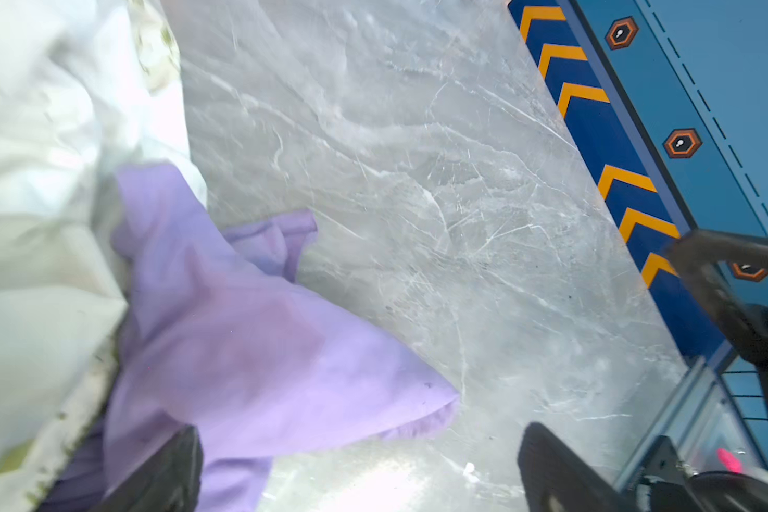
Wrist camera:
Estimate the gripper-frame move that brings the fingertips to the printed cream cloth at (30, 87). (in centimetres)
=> 14.2 centimetres to the left, then 7.7 centimetres up, then 10.3 centimetres forward.
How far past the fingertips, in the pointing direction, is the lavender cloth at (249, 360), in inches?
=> 3.1 inches.
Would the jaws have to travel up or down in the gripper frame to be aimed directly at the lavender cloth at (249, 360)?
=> Down.
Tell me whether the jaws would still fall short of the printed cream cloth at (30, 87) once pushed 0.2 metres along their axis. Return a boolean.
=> False
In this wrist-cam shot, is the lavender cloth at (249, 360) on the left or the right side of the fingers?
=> Left.
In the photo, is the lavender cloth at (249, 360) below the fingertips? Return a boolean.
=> False.
